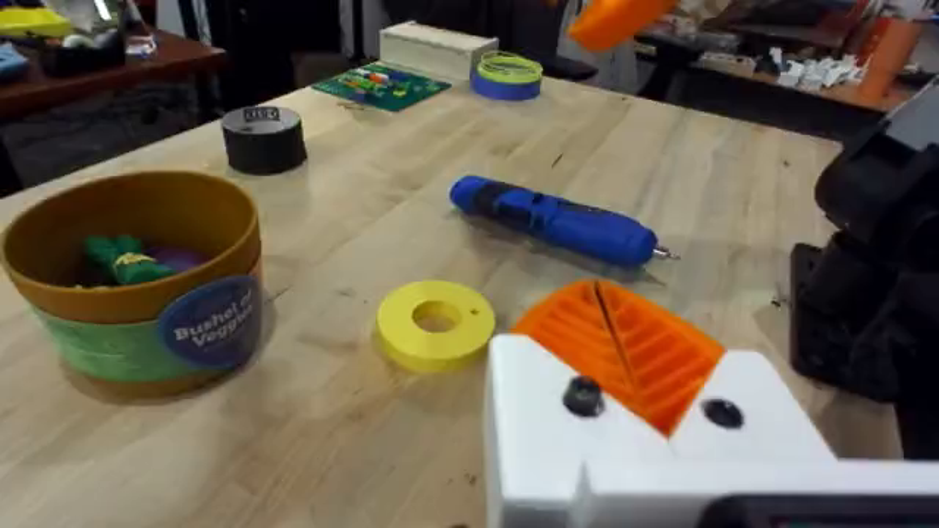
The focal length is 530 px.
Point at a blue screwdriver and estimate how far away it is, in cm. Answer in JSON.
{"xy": [555, 220], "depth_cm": 49.5}
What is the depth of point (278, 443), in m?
0.319
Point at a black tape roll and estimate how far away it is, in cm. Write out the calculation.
Location: (264, 140)
Edges: (225, 145), (302, 135)
Size in the image = sqrt((302 - 225)^2 + (145 - 135)^2) = 78 px
Physical size: about 8.1 cm
Depth = focal length * physical size / size in the image = 530 * 8.1 / 78 = 55.0 cm
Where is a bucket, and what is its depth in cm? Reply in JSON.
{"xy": [140, 317], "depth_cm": 28.5}
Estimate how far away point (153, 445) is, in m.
0.312
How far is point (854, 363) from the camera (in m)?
0.401
